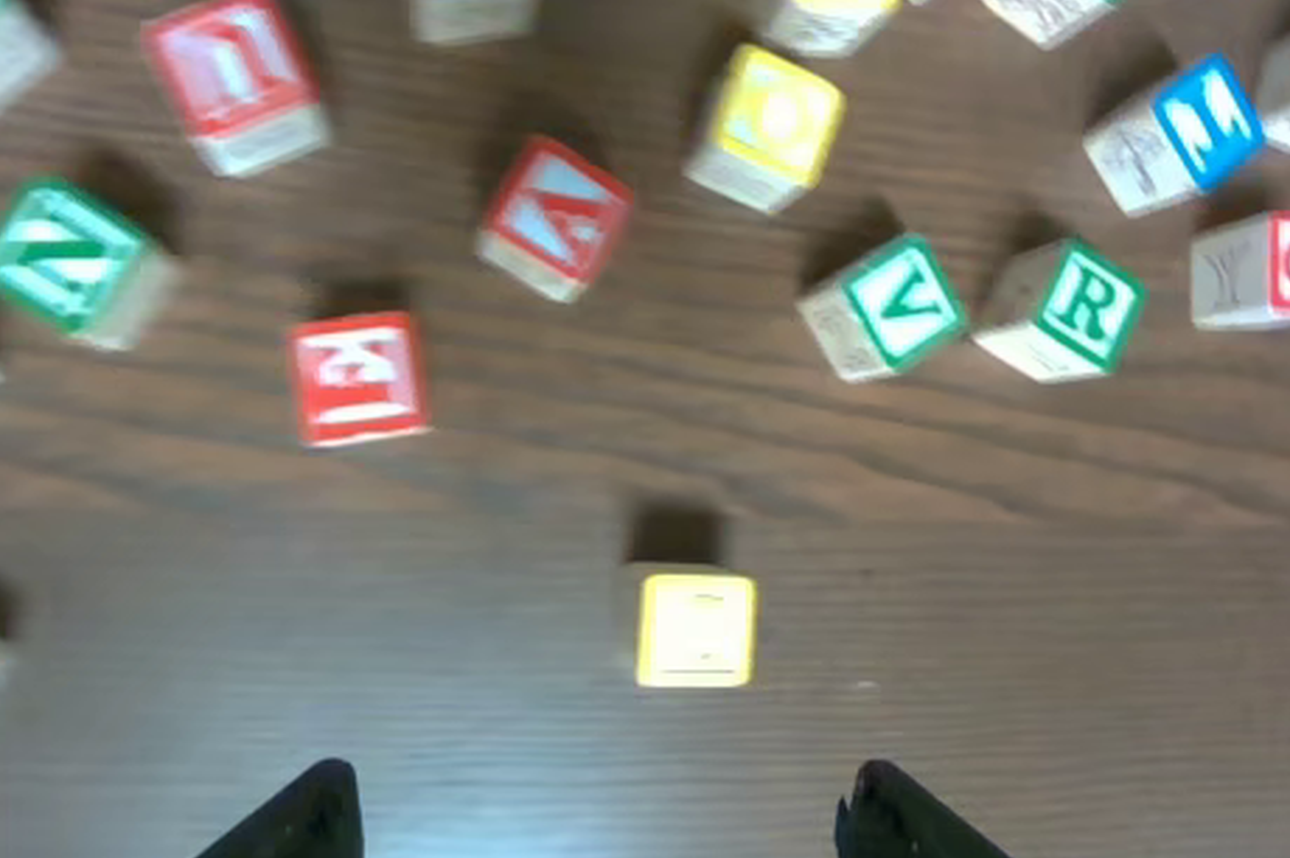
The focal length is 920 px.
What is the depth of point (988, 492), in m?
0.295
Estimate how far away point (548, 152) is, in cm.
23.5
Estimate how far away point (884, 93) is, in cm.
28.4
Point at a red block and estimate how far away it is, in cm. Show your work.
Position in the image: (354, 354)
Edge pixels: (348, 317), (367, 439)
Size in the image = sqrt((367 - 348)^2 + (439 - 317)^2) = 123 px
Real size: about 3.1 cm
Depth = focal length * real size / size in the image = 920 * 3.1 / 123 = 23.2 cm
